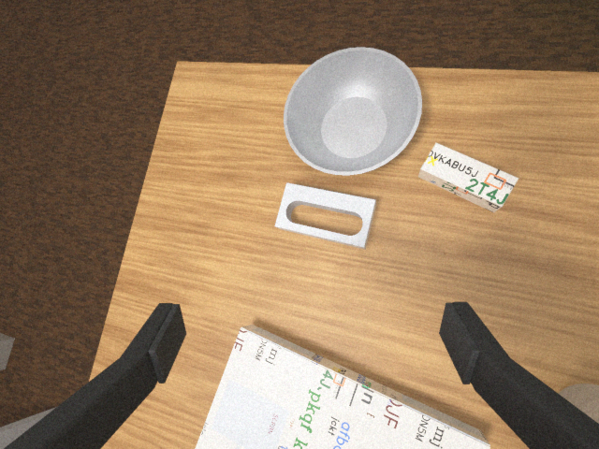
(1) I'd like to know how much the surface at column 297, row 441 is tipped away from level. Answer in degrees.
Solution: 0
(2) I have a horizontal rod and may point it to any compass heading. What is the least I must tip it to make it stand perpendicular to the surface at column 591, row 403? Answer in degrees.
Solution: 7
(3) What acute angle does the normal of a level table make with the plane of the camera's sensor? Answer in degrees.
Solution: 72
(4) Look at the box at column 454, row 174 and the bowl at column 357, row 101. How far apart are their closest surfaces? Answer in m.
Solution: 0.020
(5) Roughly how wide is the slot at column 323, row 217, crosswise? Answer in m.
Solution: 0.021
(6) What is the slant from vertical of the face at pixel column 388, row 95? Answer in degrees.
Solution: 46
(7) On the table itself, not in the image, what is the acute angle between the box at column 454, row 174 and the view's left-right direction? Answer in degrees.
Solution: 32
